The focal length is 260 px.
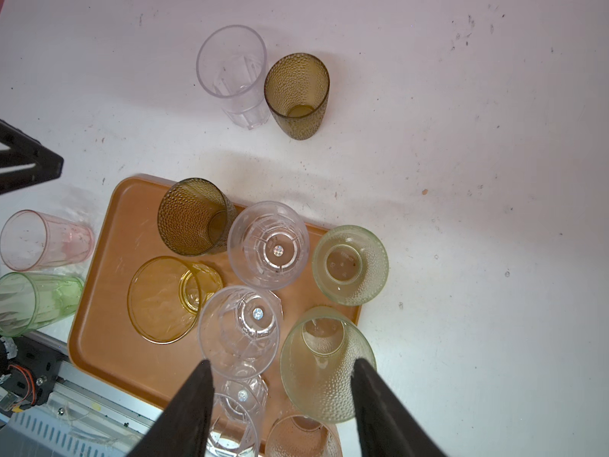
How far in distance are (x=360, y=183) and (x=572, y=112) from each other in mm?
256

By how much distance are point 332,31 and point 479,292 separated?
0.378 meters

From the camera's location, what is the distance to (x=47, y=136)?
1.268ft

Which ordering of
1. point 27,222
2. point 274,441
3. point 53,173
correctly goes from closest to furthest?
point 53,173
point 274,441
point 27,222

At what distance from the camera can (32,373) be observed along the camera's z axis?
1.086ft

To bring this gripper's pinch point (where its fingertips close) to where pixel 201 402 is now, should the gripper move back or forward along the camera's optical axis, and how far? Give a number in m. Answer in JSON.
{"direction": "back", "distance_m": 0.017}

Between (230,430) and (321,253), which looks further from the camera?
(230,430)

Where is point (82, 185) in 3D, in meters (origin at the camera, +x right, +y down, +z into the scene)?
(-0.354, -0.065, 0.373)

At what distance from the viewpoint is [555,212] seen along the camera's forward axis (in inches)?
12.95

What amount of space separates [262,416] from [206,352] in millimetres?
129

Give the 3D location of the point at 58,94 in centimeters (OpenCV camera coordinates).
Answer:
(-42.0, -21.5, 39.4)

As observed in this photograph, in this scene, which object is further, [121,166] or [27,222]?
[121,166]

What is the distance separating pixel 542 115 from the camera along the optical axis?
1.123 ft

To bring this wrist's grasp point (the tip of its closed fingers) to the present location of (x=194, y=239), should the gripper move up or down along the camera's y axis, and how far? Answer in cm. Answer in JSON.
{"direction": "up", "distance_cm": 3.8}

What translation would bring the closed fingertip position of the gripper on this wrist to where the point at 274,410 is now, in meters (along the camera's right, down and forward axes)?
(-0.027, 0.162, 0.223)

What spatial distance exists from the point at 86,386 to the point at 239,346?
0.256 m

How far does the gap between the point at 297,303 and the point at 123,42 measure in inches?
19.13

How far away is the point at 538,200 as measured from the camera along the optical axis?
1.088 ft

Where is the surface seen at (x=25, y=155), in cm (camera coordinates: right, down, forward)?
(-17.4, -4.3, 14.1)

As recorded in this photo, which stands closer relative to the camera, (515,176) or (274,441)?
(274,441)

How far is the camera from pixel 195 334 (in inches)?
13.10

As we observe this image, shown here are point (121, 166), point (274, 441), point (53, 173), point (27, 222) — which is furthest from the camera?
point (121, 166)

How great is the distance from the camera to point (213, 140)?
36.7 cm

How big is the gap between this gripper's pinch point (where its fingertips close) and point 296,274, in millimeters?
159

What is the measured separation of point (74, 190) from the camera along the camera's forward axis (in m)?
0.373

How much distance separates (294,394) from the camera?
0.214m

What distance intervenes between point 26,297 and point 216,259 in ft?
0.805
